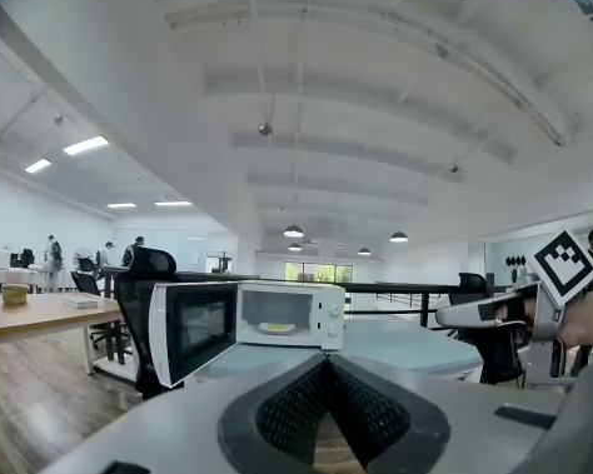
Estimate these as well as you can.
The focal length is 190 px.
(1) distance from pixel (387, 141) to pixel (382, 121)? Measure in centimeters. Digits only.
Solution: 55.8
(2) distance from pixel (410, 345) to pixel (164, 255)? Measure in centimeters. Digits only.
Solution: 148.8
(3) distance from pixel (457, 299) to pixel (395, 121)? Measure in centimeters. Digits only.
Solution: 307.3
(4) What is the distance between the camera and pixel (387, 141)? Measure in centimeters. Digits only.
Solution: 335.9
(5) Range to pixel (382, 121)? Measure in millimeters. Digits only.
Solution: 2912
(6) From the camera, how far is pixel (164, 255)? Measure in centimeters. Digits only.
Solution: 112.0
